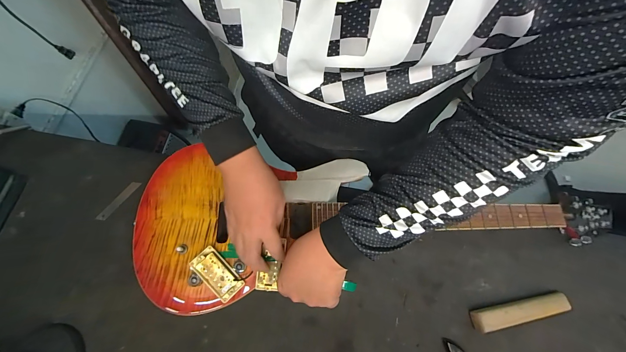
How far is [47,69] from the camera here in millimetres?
812

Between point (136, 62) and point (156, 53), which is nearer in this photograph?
point (156, 53)

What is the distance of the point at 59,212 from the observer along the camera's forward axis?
57.3cm

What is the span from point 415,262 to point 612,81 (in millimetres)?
428

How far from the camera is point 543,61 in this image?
0.194 meters

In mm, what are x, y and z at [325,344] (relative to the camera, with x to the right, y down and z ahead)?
(22, 303, 480)

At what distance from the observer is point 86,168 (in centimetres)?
62.6

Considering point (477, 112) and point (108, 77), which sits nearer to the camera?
point (477, 112)

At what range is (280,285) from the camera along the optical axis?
0.384 metres

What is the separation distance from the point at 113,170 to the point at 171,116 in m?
0.740

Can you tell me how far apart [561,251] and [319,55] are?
64.8 centimetres

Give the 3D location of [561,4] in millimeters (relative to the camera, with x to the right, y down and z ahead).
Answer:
(144, -100, 155)

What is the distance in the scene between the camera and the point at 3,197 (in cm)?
53.8

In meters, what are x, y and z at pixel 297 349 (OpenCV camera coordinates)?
(-0.028, 0.310, 0.478)

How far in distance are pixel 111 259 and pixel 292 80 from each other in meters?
0.524

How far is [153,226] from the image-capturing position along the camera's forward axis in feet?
1.639

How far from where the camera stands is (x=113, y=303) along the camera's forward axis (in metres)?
0.491

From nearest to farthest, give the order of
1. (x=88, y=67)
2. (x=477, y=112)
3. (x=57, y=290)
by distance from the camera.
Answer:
(x=477, y=112) < (x=57, y=290) < (x=88, y=67)

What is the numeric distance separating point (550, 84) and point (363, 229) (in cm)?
20.6

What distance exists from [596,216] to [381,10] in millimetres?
680

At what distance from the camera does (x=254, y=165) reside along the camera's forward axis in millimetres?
388

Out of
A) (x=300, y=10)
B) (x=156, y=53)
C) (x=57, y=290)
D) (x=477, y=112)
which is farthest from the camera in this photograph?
(x=57, y=290)

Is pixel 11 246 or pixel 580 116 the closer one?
pixel 580 116
